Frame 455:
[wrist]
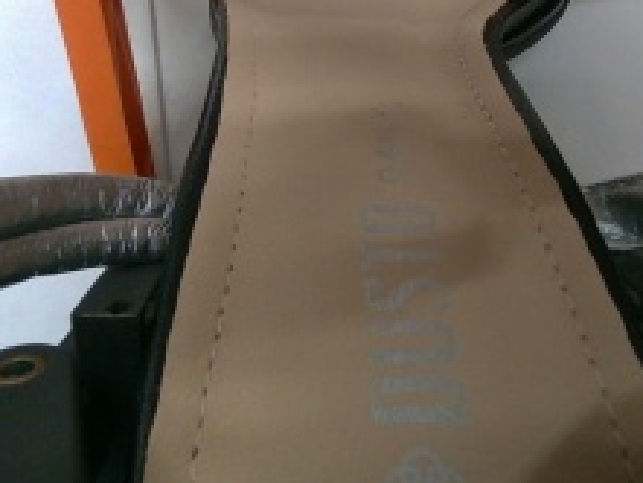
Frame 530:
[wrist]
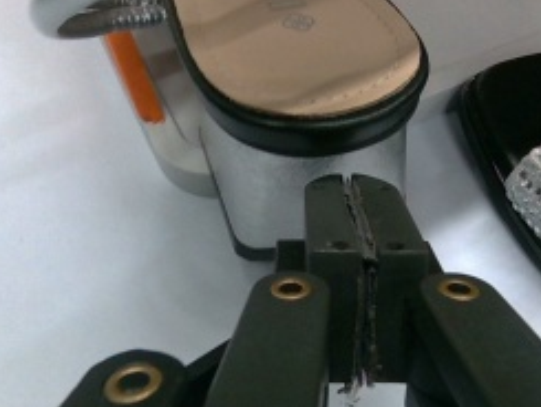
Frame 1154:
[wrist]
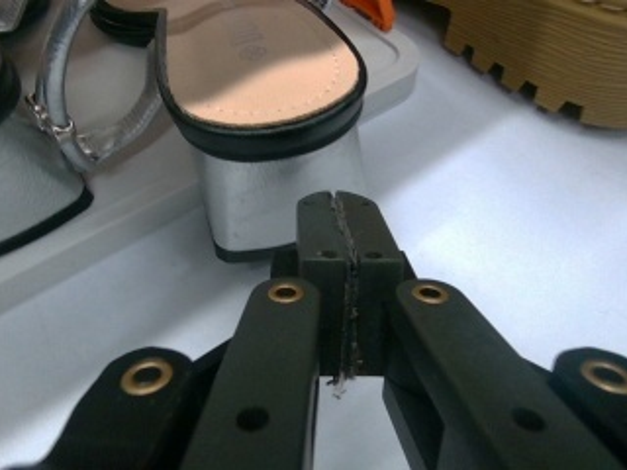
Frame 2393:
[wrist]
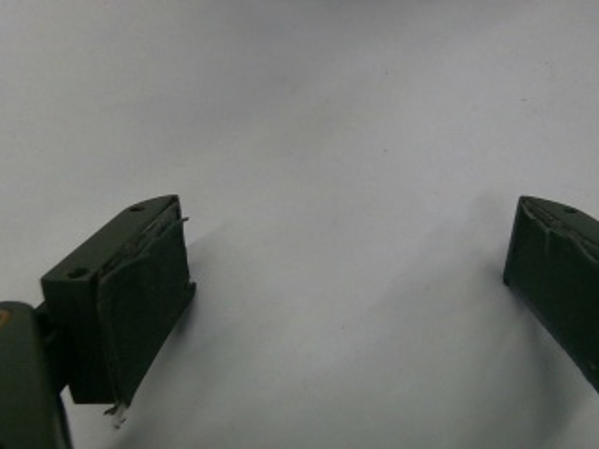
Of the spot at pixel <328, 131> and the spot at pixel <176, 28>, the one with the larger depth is the spot at pixel <176, 28>.
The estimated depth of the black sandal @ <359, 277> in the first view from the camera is 0.075 m.
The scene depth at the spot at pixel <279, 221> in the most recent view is 0.110 m.
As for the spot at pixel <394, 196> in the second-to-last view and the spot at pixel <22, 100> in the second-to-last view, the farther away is the spot at pixel <394, 196> in the second-to-last view.
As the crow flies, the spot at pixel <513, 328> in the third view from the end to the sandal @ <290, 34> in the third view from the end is 0.081 m.
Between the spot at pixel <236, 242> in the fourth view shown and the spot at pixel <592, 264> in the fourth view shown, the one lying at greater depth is the spot at pixel <236, 242> in the fourth view shown.
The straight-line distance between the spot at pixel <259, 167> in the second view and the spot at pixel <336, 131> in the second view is 0.017 m.
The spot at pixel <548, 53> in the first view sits 0.166 m from the camera.
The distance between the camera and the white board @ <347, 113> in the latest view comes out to 0.125 m.
